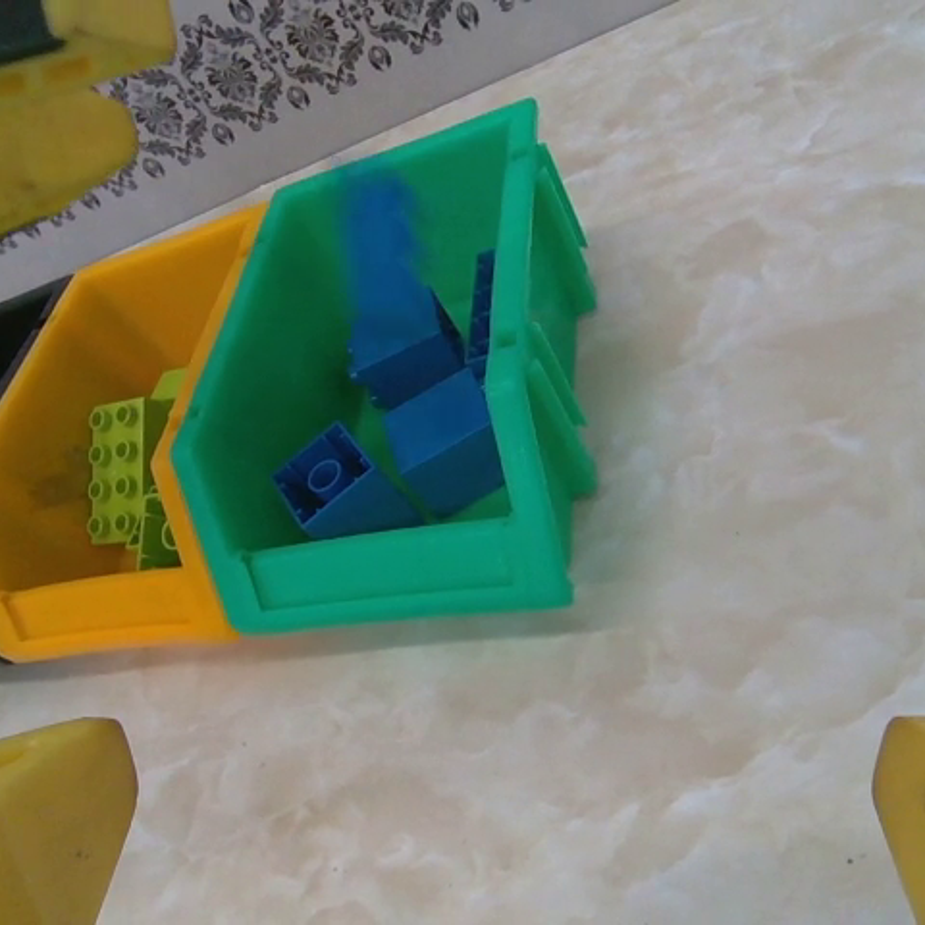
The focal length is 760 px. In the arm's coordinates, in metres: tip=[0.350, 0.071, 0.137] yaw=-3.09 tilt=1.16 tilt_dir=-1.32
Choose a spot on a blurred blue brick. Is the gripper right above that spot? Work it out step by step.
Blurred blue brick: at (384, 212)
Going straight down, the gripper lands at: (722, 906)
Error right in the picture ~ -0.078 m
Error up in the picture ~ 0.248 m
Picture right, in the arm's axes = (cos(yaw), sin(yaw)) = (cos(-3.09), sin(-3.09)) = (-0.999, -0.052)
Picture up, in the arm's axes = (-sin(yaw), cos(yaw)) = (0.052, -0.999)
Move = error right * picture right + error up * picture up = -0.078 * (-0.999, -0.052) + 0.248 * (0.052, -0.999) = (0.091, -0.244) m
Goal = tip + move = (0.350, 0.071) + (0.091, -0.244) = (0.441, -0.173) m
Distance to move = sqrt(0.091**2 + (-0.244)**2) = 0.260 m
Lined up (within 0.02 m)? 0.260 >= 0.02, so no
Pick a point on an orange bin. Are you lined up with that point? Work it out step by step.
Orange bin: at (97, 328)
Going straight down, the gripper lands at: (722, 906)
Error right in the picture ~ -0.237 m
Error up in the picture ~ 0.249 m
Picture right, in the arm's axes = (cos(yaw), sin(yaw)) = (cos(-3.09), sin(-3.09)) = (-0.999, -0.052)
Picture up, in the arm's axes = (-sin(yaw), cos(yaw)) = (0.052, -0.999)
Move = error right * picture right + error up * picture up = -0.237 * (-0.999, -0.052) + 0.249 * (0.052, -0.999) = (0.250, -0.236) m
Goal = tip + move = (0.350, 0.071) + (0.250, -0.236) = (0.600, -0.165) m
Distance to move = sqrt(0.250**2 + (-0.236)**2) = 0.344 m
Lined up (within 0.02 m)? 0.344 >= 0.02, so no
